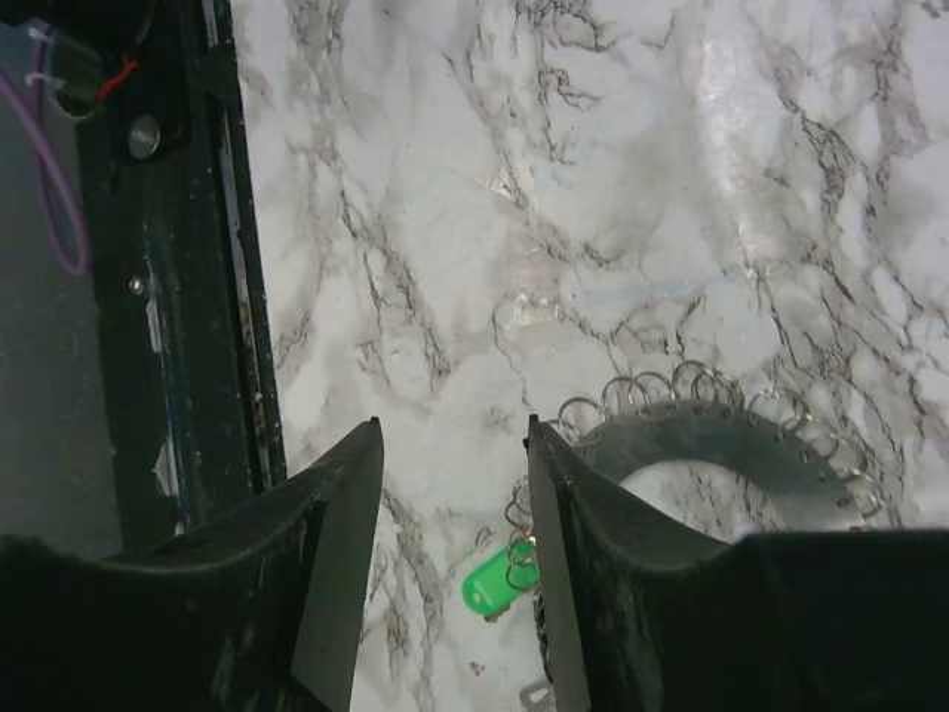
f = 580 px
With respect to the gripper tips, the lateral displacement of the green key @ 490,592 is 1.2 centimetres right.
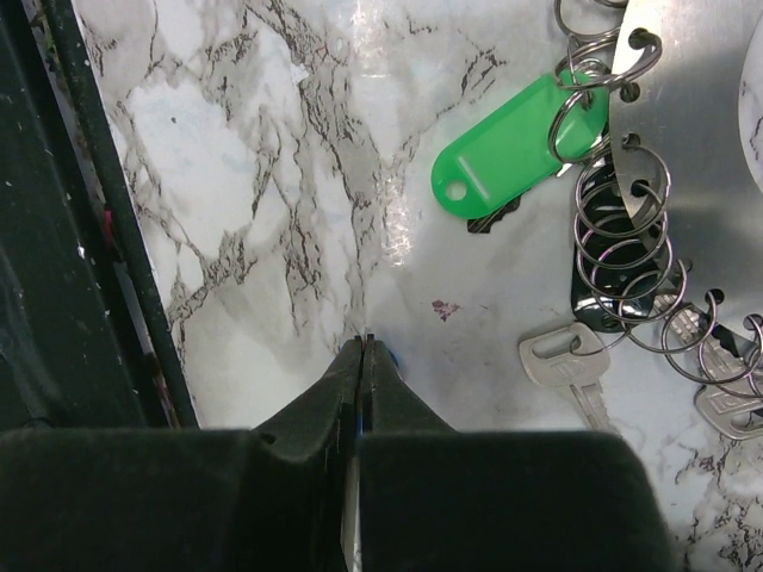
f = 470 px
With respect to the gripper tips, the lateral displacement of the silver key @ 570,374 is 6.4 centimetres right.
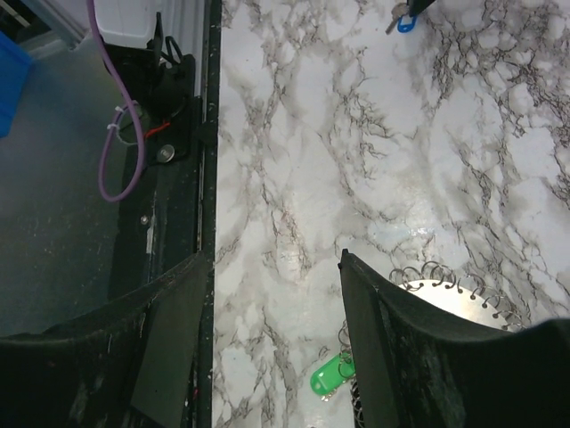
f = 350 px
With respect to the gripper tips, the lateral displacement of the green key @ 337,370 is 5.3 centimetres right.
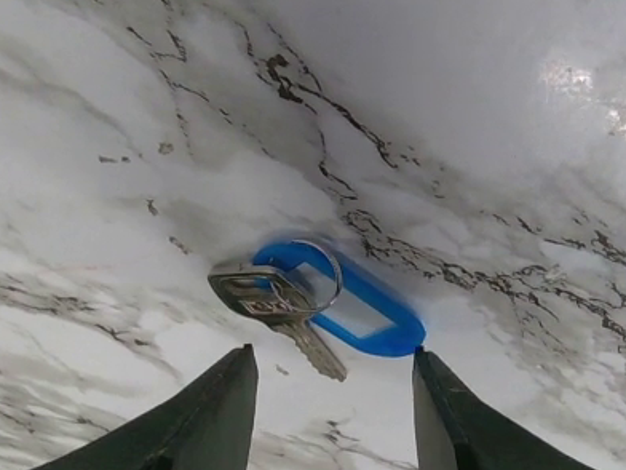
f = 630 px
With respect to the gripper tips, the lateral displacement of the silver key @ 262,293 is 1.7 centimetres left.
